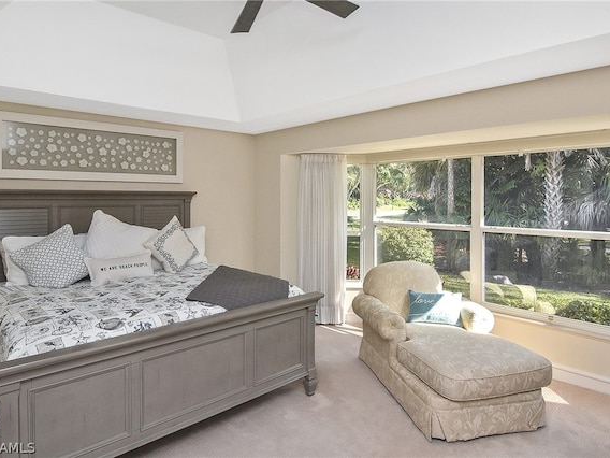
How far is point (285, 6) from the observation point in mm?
3077

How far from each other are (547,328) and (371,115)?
2.35m

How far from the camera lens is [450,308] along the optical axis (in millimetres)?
3493

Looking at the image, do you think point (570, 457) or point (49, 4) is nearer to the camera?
point (570, 457)

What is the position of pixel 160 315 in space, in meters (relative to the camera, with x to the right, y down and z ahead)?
(-0.84, 0.50, 2.43)

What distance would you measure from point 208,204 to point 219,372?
255cm

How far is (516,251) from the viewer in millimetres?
3791

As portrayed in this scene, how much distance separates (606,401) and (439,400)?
1.49 m

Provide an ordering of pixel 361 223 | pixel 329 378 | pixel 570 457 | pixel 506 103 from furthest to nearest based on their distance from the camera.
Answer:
pixel 361 223 > pixel 329 378 > pixel 506 103 > pixel 570 457

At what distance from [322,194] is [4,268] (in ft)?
10.1

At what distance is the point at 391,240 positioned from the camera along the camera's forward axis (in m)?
4.88

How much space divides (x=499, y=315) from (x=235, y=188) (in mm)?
3151

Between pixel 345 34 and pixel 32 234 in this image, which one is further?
pixel 32 234

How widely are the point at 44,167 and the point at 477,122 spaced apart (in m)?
3.54

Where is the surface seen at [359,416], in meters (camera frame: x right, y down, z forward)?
(0.36, 1.25, 2.80)

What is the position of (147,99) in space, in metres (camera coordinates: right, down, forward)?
(-1.39, -1.14, 3.69)

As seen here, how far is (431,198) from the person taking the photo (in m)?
4.48

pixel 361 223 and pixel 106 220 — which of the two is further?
pixel 361 223

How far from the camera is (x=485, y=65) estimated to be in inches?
97.0

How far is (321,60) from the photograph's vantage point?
323 centimetres

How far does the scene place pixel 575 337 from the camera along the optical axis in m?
3.35

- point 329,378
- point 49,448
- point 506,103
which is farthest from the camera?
point 329,378

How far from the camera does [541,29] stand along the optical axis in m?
2.13
